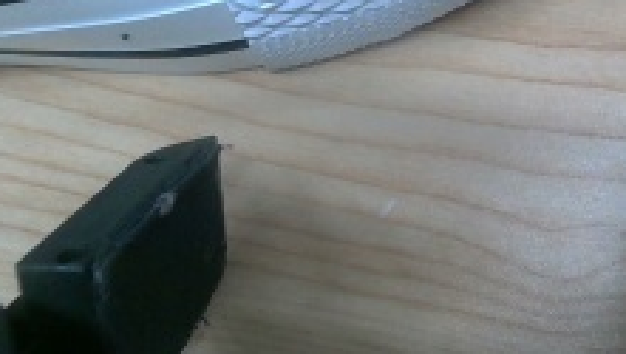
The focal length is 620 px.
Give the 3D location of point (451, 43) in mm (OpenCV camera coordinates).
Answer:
(28, -27, 121)

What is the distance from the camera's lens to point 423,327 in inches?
3.90

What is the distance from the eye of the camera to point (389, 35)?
4.59 inches

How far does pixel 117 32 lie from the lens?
0.11m

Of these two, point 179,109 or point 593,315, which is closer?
point 593,315

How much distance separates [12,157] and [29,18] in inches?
1.21

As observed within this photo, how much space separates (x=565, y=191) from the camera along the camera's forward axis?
10.5 cm

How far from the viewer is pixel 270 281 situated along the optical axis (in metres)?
0.11

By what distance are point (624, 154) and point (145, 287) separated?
85 millimetres

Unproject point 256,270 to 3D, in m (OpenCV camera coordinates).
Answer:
(-0.009, 0.016, 0.107)

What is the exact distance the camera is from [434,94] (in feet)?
0.38

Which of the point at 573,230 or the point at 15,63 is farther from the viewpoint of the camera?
the point at 15,63

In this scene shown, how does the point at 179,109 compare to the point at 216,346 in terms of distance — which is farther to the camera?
the point at 179,109

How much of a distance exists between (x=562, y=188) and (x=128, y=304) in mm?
75

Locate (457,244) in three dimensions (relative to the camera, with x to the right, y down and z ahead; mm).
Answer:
(25, 12, 104)

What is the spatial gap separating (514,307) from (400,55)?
54 mm

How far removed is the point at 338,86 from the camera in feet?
0.40

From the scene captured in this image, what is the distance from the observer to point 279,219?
11.0 centimetres

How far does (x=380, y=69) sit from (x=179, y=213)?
57mm

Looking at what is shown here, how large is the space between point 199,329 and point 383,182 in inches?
1.55

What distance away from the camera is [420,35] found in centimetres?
12.3
